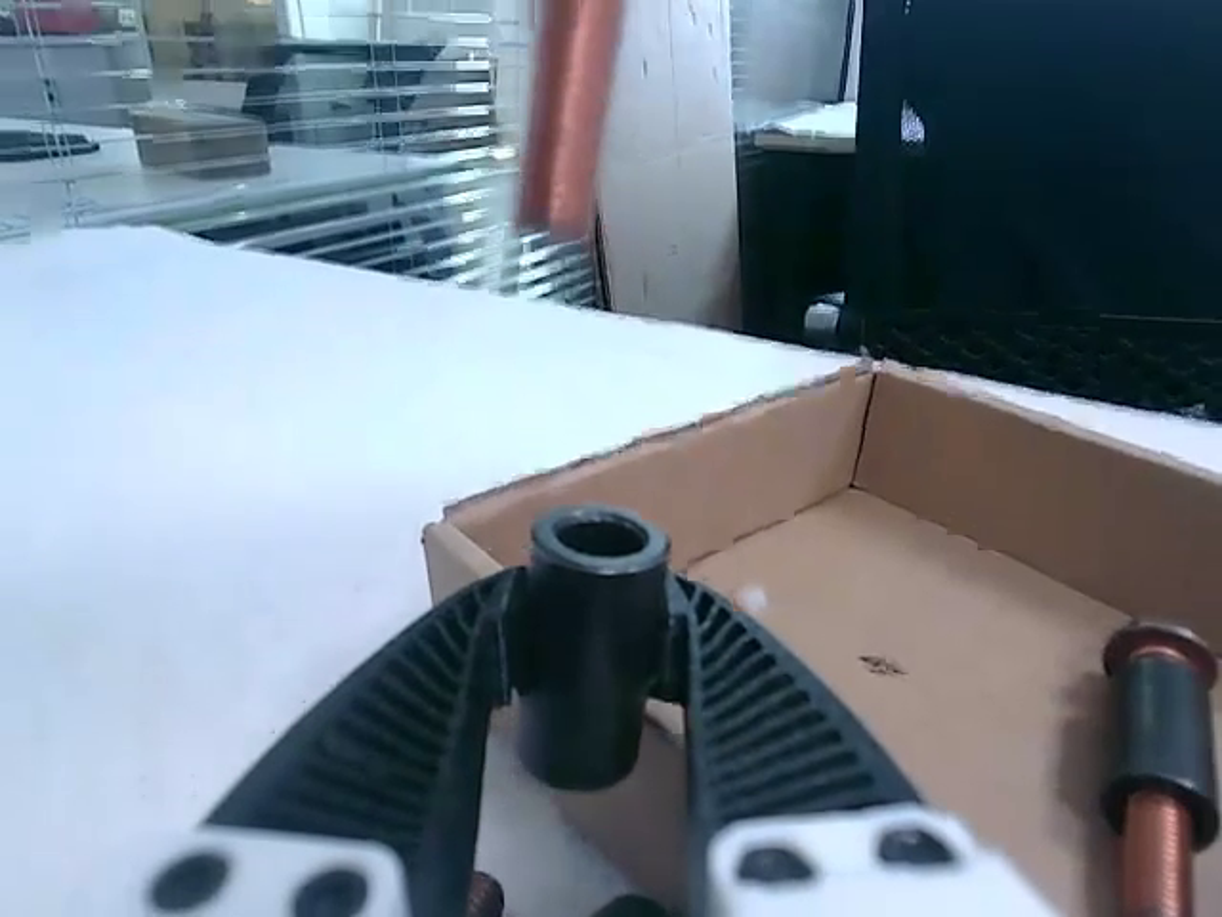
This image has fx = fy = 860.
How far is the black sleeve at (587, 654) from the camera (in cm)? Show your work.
True size ≈ 3.9 cm
Endpoints: (583, 790), (592, 507)
Apparent size = sqrt((592 - 583)^2 + (790 - 507)^2) = 283 px
Distance from the camera = focal length * true size / apparent size = 860 * 3.9 / 283 = 11.9 cm
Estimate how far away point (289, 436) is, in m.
0.315
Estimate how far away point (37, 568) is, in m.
0.238
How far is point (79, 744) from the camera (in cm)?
17.9
